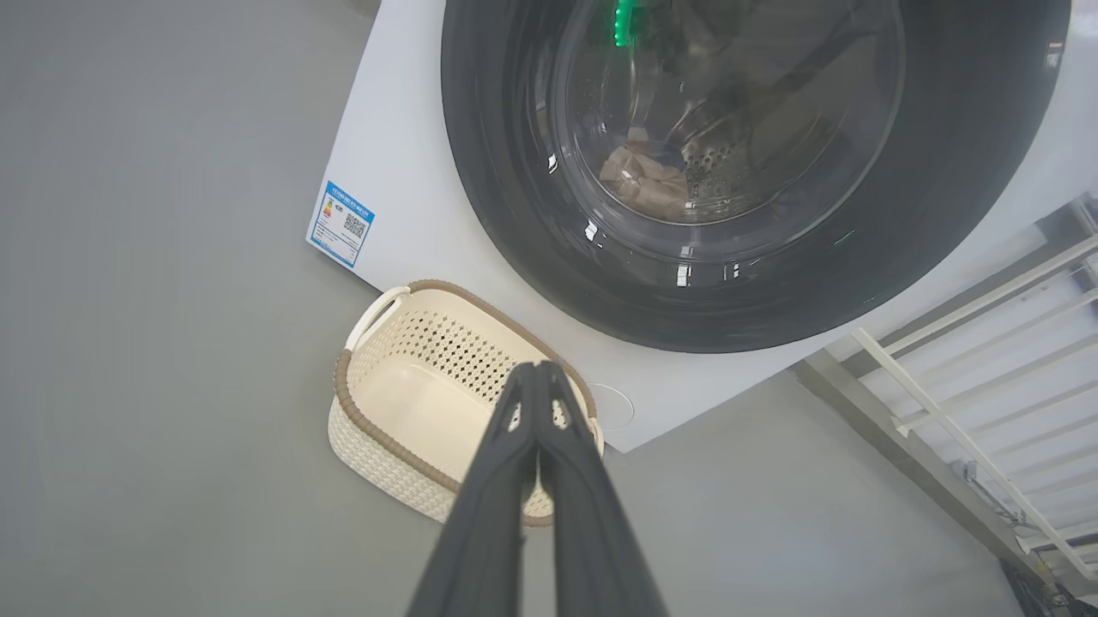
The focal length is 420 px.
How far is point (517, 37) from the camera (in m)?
0.346
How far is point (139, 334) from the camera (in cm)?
41.3
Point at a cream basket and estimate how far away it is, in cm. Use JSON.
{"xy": [436, 348], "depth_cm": 56.5}
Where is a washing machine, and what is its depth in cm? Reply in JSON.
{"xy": [543, 155], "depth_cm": 41.5}
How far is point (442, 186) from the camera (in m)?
0.465
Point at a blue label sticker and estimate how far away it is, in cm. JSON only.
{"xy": [345, 219], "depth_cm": 52.9}
